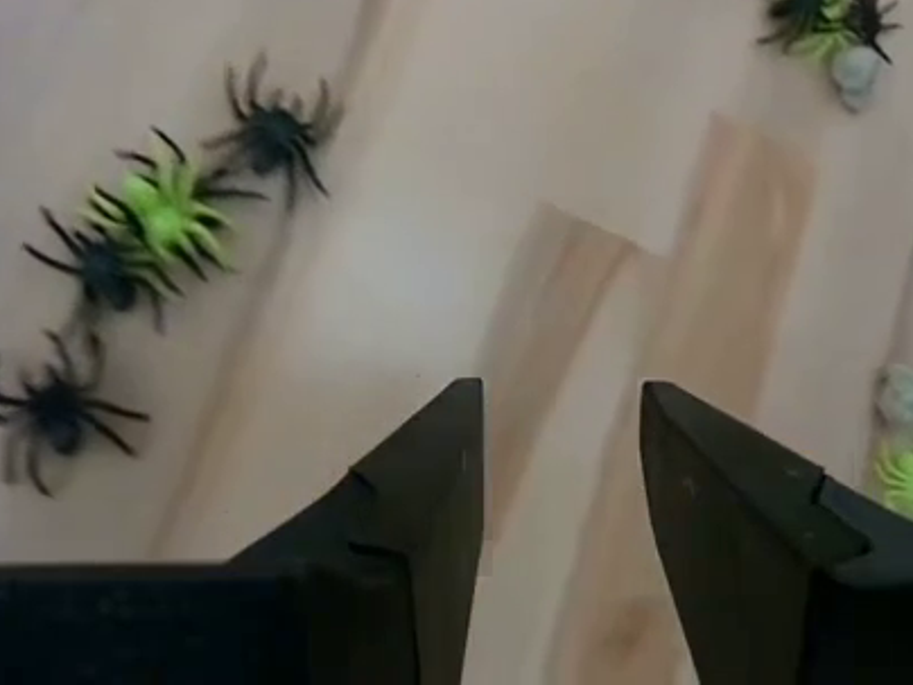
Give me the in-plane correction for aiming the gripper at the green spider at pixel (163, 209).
8.3 cm left, then 1.7 cm up
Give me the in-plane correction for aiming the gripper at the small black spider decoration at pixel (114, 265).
9.2 cm left, then 0.6 cm up
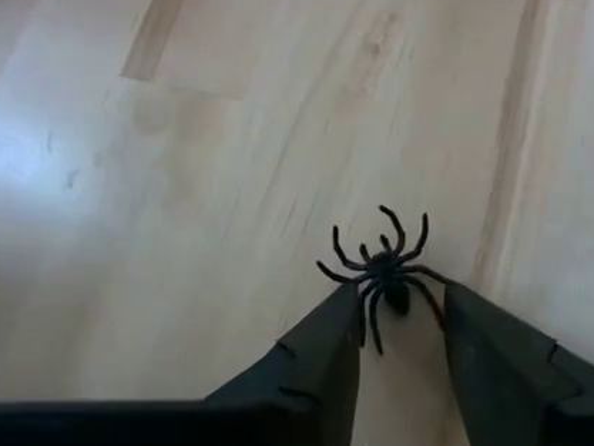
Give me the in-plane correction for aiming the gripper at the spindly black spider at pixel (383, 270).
0.5 cm left, then 0.6 cm up
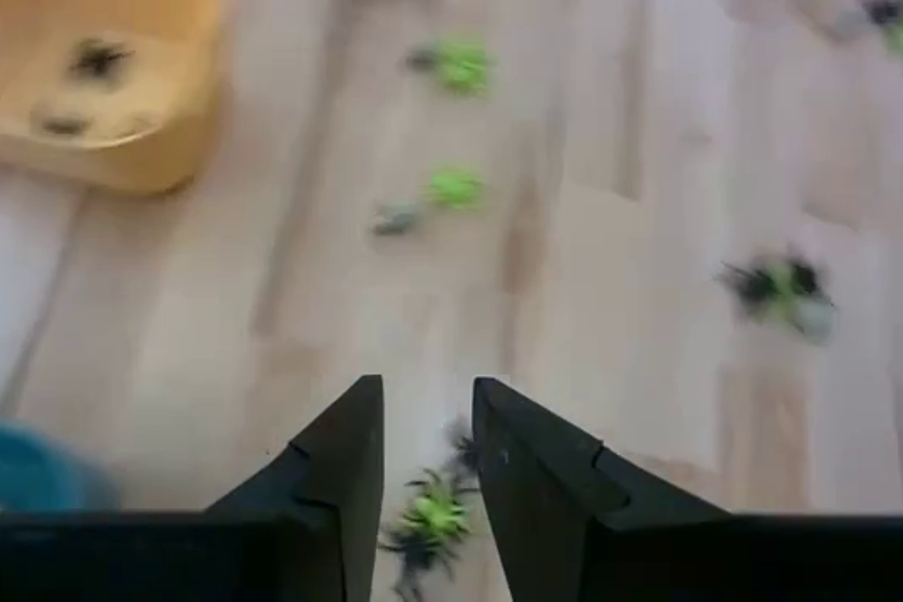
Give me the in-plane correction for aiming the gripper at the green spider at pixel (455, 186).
2.7 cm right, then 1.9 cm up
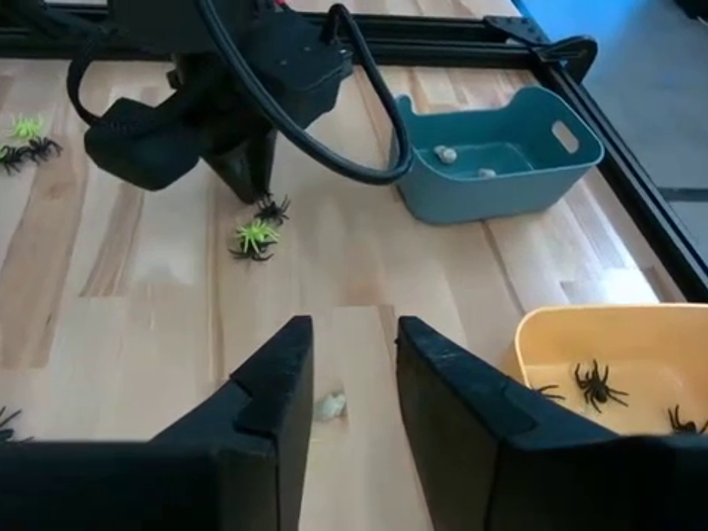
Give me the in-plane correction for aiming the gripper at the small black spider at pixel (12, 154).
25.6 cm left, then 0.1 cm up
